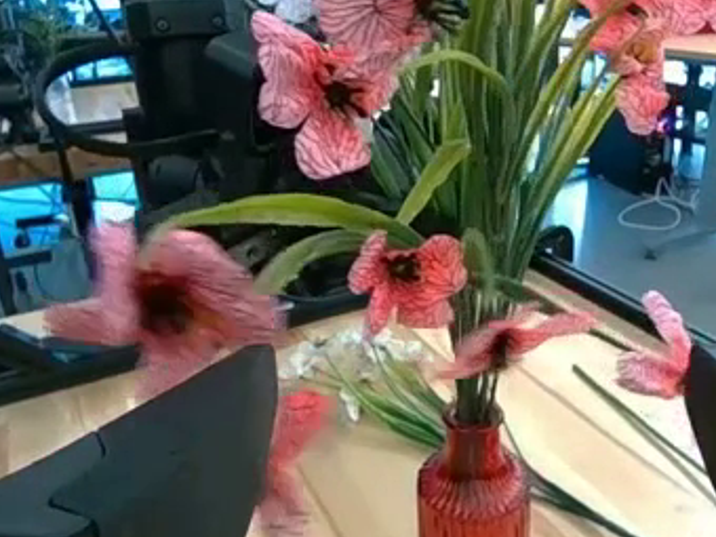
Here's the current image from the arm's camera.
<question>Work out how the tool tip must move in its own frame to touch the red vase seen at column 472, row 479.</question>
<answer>0.8 cm right / 15.7 cm down / 17.6 cm forward</answer>
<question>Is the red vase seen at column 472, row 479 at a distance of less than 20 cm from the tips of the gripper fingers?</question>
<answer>no</answer>
